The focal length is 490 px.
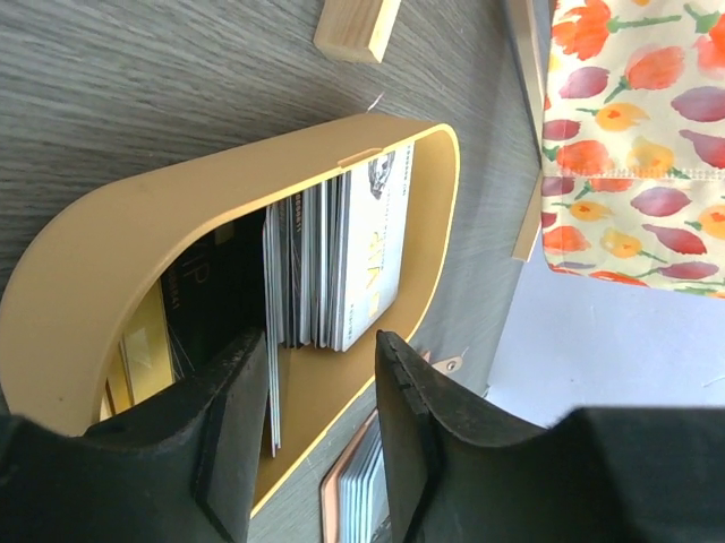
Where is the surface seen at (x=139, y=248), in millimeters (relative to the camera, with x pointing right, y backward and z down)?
(-43, -91, -4)

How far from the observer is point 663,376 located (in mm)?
809

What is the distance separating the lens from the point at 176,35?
0.12 metres

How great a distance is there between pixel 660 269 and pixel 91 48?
15.01 inches

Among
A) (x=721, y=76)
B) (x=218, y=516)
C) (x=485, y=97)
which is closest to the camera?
(x=218, y=516)

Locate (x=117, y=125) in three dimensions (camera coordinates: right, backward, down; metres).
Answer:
(-0.061, -0.117, -0.037)

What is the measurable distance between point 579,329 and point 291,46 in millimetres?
809

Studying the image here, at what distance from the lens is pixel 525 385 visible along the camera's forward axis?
0.91 meters

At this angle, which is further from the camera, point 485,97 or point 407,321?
point 485,97

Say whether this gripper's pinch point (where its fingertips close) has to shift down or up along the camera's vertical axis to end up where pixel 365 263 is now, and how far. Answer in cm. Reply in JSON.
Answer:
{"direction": "up", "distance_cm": 2.2}

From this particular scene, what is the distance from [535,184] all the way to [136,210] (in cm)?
68.2

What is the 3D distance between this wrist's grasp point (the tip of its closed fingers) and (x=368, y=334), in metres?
0.08

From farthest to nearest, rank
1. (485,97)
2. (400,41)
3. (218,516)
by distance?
1. (485,97)
2. (400,41)
3. (218,516)

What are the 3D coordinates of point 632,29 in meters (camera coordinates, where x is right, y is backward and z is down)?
(0.153, -0.289, -0.138)

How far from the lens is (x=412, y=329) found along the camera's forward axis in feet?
0.78

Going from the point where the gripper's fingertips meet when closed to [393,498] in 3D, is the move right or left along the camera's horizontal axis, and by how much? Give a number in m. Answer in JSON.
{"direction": "right", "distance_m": 0.020}

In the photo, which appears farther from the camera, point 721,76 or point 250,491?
point 721,76

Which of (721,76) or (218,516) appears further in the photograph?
(721,76)

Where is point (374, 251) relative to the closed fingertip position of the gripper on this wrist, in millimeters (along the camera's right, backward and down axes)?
(18, -59, -27)

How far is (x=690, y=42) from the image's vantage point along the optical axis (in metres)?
0.28

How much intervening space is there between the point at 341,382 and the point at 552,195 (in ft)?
0.79

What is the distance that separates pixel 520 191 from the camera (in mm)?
621

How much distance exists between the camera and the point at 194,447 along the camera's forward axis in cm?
6.7

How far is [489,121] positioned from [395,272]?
23.5cm

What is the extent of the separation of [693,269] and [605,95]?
138 millimetres

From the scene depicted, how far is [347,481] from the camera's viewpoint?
1.075 ft

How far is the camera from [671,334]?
31.35 inches
